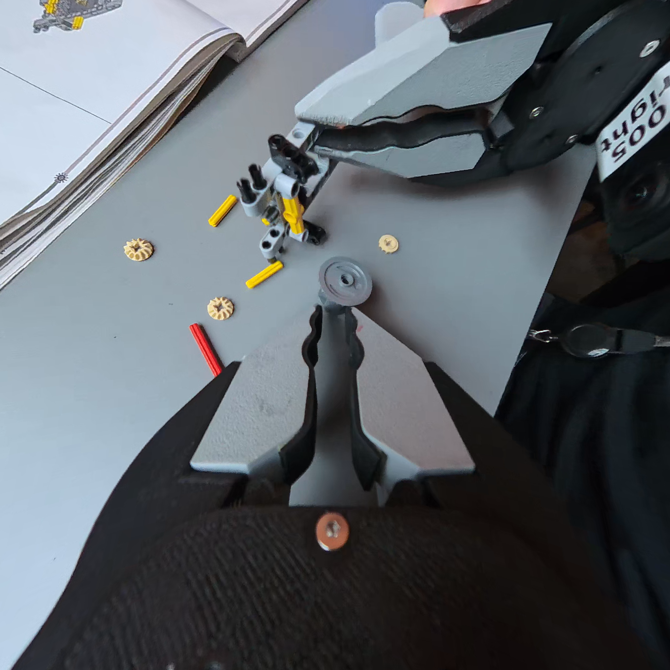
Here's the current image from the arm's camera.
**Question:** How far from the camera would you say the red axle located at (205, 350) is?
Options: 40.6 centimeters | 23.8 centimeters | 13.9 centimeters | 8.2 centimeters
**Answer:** 13.9 centimeters

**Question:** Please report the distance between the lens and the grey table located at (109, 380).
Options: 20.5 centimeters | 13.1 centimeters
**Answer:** 13.1 centimeters

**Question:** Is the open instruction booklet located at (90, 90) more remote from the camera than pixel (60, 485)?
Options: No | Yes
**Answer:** Yes

